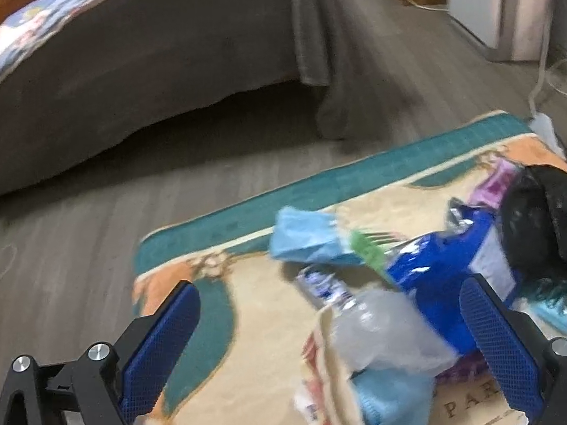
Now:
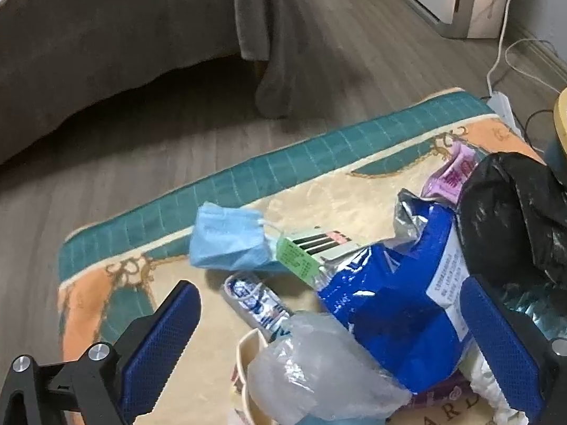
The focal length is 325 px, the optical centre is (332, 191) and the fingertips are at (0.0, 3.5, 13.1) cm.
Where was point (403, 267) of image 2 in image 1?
[453, 249]
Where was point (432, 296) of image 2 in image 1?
[474, 268]
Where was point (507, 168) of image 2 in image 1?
[540, 178]
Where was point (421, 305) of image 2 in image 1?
[466, 275]
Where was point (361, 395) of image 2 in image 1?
[418, 348]
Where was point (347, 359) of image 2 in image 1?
[408, 318]
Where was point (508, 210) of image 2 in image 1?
[540, 213]
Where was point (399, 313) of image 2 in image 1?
[448, 283]
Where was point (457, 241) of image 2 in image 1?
[496, 235]
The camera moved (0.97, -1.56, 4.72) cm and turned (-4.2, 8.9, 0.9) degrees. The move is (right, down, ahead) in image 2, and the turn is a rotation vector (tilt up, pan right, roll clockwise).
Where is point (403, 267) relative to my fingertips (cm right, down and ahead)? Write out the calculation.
In image 1: (453, 249)
Lens distortion: small
Corrected for the turn = (453, 249) rotated by (4.2, -8.9, -0.9) degrees = (398, 221)
Disparity in y = 221 − 267 = -46 px
Pixels from centre = 221 − 191 = 30 px
Depth = (focal length × move down − pixels from centre × move ahead) / disparity = (325 × (-1.56) − 30 × 4.72) / (-46) = (-507 − 141.6) / (-46) = -648.6 / (-46) = 14.1 cm
Right of the camera ≈ 3.2 cm
Down from the camera ≈ 3.4 cm
From the fingertips = (right, down, depth) − fingertips = (3.2, 3.4, 14.1) − (0.0, 3.5, 13.1) = (3.2, -0.1, 1.0) cm
Between the fingers? maybe
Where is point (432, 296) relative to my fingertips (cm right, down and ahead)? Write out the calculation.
In image 1: (474, 268)
Lens distortion: large, but it mostly cancels out here
Corrected for the turn = (474, 268) rotated by (4.2, -8.9, -0.9) degrees = (417, 238)
Disparity in y = 238 − 296 = -58 px
Pixels from centre = 238 − 191 = 47 px
Depth = (focal length × move down − pixels from centre × move ahead) / disparity = (325 × (-1.56) − 47 × 4.72) / (-58) = (-507 − 221.84) / (-58) = -728.84 / (-58) = 12.6 cm
Right of the camera ≈ 4.2 cm
Down from the camera ≈ 4.4 cm
From the fingertips = (right, down, depth) − fingertips = (4.2, 4.4, 12.6) − (0.0, 3.5, 13.1) = (4.2, 0.9, -0.5) cm
Between the fingers? maybe
